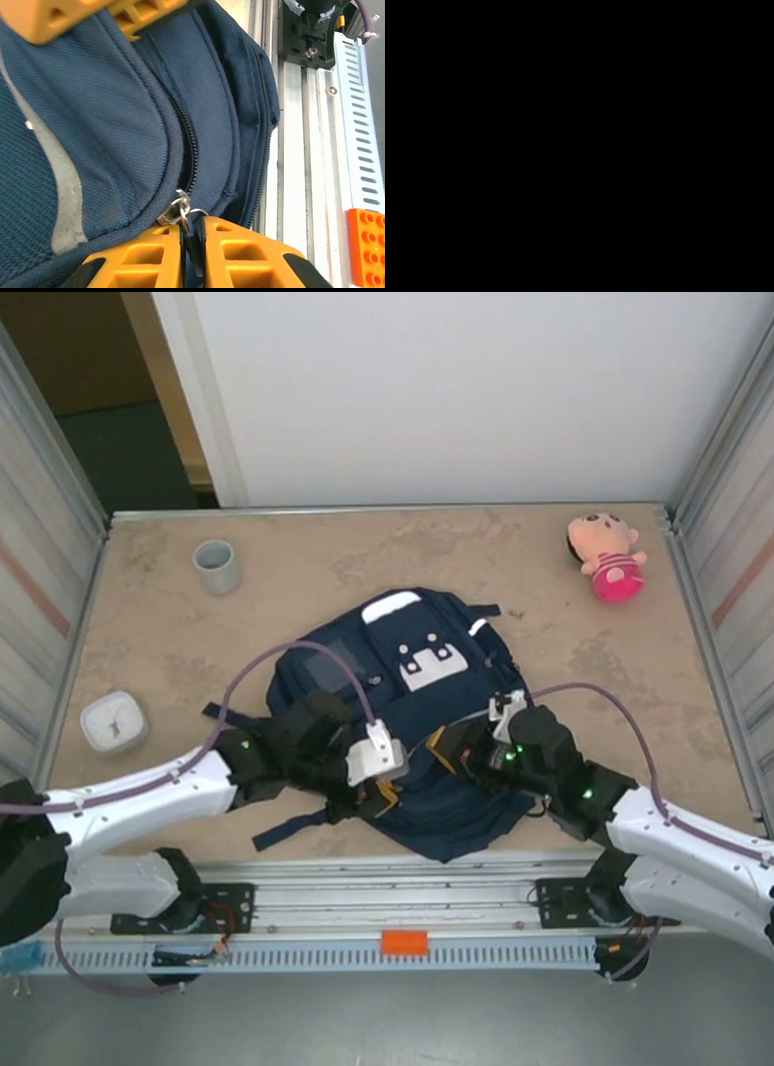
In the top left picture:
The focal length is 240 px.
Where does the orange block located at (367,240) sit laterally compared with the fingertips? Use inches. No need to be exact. 6 in to the right
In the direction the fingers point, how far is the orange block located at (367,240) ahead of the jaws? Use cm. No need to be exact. 8 cm
